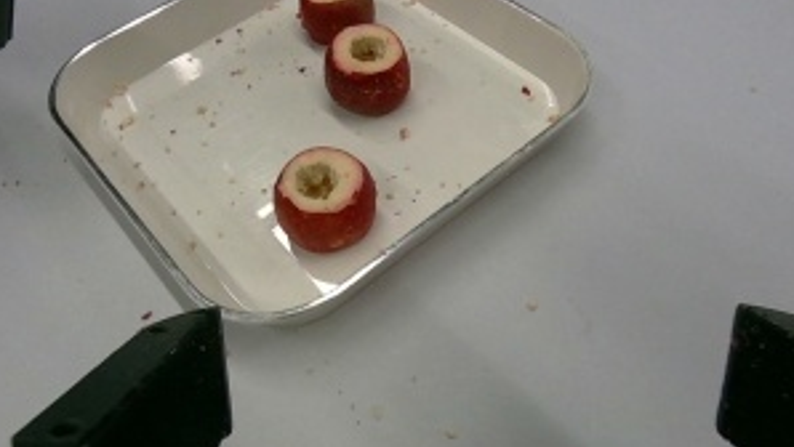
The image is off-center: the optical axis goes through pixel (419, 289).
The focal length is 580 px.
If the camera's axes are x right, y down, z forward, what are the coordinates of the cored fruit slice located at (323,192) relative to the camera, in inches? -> -1.1, -1.1, 6.9
